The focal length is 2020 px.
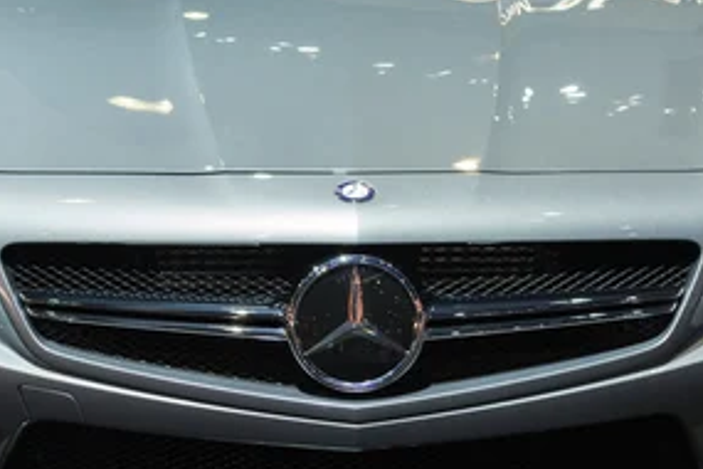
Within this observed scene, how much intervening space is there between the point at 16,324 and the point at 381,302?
0.46 meters

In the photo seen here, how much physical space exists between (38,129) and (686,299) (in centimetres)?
89

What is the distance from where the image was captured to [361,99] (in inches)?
110

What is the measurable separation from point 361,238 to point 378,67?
0.44m

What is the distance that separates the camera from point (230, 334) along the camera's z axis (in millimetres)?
2527

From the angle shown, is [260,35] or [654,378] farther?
[260,35]

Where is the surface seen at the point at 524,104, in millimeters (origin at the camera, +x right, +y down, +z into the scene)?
(239, -179, 2791)

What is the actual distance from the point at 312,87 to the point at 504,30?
0.38 m

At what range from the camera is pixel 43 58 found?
294 centimetres

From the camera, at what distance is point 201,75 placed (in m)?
2.86

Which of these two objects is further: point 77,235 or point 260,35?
point 260,35

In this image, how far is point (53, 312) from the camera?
2.55 metres

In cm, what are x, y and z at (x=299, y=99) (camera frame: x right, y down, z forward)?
(-7, -19, 278)

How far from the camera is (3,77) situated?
288 centimetres

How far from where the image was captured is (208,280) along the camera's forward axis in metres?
2.54

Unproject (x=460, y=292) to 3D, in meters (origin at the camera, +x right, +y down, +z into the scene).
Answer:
(0.14, 0.07, 2.55)

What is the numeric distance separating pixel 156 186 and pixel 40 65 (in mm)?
423

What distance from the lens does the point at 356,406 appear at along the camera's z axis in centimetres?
252

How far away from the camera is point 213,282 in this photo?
100 inches

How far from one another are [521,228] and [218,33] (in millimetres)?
700
